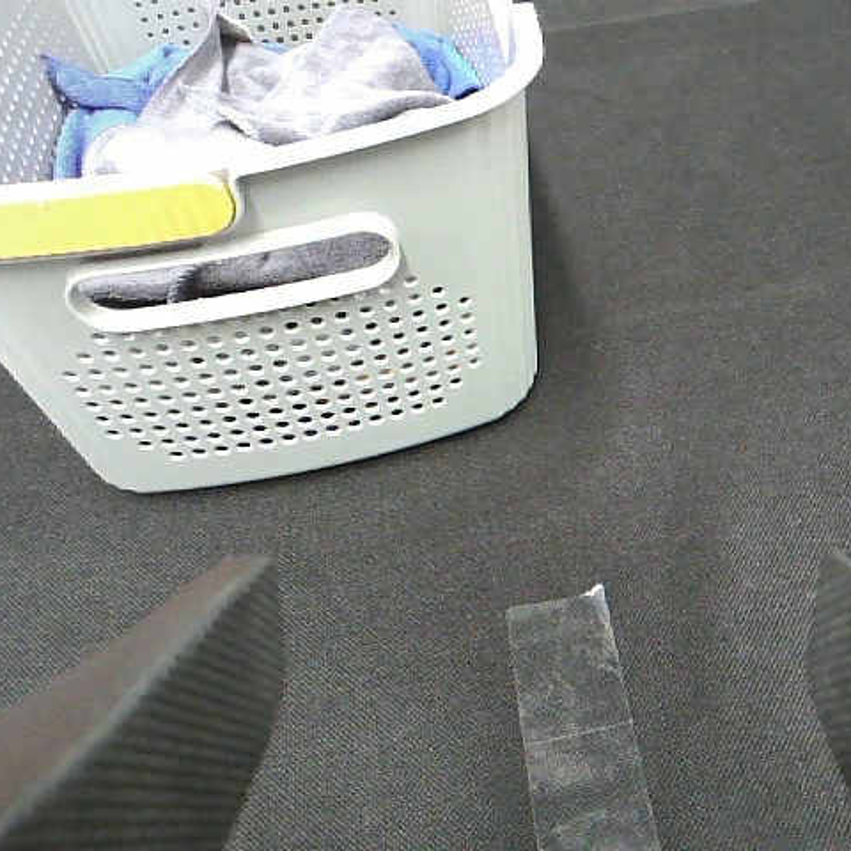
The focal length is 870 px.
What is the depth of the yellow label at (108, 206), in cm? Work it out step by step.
Physical size: about 2.5 cm
Opposite edges: (105, 177), (113, 251)
Apparent size = sqrt((113 - 105)^2 + (251 - 177)^2) = 74 px
Distance from the camera = focal length * physical size / apparent size = 870 * 2.5 / 74 = 29.4 cm
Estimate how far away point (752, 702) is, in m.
0.357
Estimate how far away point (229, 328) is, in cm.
35.4
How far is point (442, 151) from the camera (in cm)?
31.4
